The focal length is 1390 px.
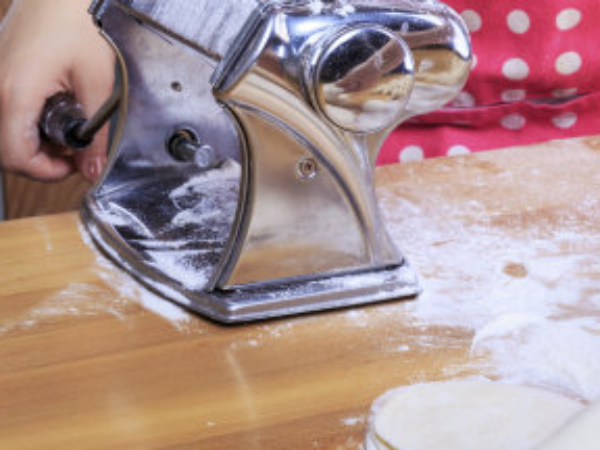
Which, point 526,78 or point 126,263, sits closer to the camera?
point 126,263

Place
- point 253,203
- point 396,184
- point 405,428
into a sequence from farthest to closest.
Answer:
point 396,184, point 253,203, point 405,428

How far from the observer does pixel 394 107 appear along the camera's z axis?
89 centimetres

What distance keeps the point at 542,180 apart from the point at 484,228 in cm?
12

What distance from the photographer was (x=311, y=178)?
0.95m

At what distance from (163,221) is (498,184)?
30 cm

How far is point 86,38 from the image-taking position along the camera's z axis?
1245 millimetres

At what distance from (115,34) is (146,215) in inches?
5.6

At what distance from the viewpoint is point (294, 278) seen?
97cm

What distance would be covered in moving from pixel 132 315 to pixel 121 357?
0.06 meters

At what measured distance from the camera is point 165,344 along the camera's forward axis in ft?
3.04

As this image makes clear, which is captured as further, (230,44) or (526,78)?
(526,78)

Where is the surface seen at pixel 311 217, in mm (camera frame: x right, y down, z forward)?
(8, -5, 963)

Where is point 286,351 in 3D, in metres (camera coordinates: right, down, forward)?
(-0.01, 0.08, 0.91)

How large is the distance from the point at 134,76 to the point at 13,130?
0.57 ft

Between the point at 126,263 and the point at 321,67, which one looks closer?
the point at 321,67

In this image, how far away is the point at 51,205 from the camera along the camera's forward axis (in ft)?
5.62

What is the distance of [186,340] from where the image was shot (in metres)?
0.93

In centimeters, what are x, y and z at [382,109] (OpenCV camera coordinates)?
(5, -7, 89)

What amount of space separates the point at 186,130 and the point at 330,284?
0.22 metres

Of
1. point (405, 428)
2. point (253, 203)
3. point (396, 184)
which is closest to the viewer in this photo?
point (405, 428)

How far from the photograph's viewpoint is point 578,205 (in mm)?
1139

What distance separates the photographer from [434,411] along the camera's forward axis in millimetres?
806
